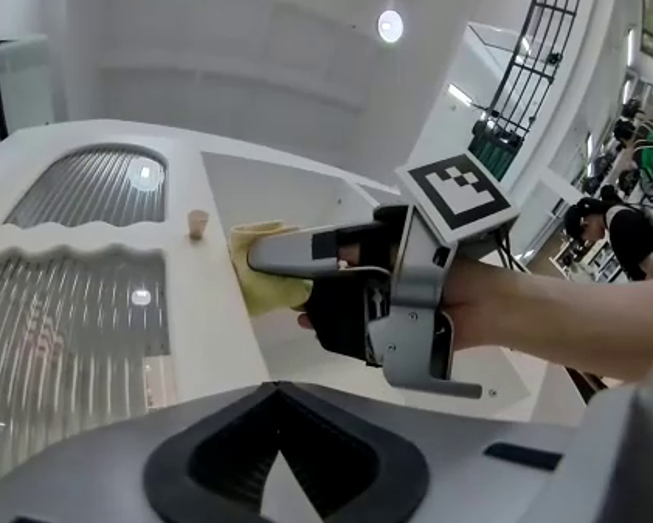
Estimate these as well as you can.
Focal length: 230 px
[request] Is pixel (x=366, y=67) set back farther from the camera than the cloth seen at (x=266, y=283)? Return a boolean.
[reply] True
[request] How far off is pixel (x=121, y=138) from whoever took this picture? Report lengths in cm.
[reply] Approximately 28.0cm
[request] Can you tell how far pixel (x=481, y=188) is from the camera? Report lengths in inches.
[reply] Approximately 5.6in
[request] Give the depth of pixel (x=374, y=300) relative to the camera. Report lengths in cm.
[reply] Approximately 17.7cm
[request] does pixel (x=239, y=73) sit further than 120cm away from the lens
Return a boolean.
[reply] True
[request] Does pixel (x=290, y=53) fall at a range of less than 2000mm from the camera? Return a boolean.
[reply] False
